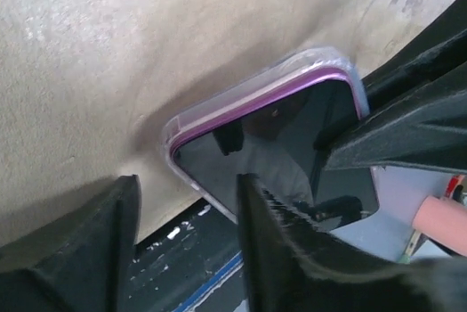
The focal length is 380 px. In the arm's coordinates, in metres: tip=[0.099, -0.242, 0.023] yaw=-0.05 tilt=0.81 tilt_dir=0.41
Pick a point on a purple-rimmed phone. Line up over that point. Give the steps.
Purple-rimmed phone: at (249, 131)
Going straight down, the gripper lands at: (183, 177)
Gap right in the picture ≈ 0.020 m
Gap up in the picture ≈ 0.020 m
Picture right, in the arm's axes = (cos(yaw), sin(yaw)) = (cos(-0.05), sin(-0.05)) = (0.999, -0.050)
Picture up, in the arm's axes = (-sin(yaw), cos(yaw)) = (0.050, 0.999)
Move = gap right × picture right + gap up × picture up = 0.020 × (0.999, -0.050) + 0.020 × (0.050, 0.999) = (0.021, 0.019) m
Target = tip + move = (0.099, -0.242) + (0.021, 0.019) = (0.120, -0.223) m
Distance to move = √(0.021² + 0.019²) = 0.028 m
Already lined up (within 0.02 m)? 0.028 ≥ 0.02, so no
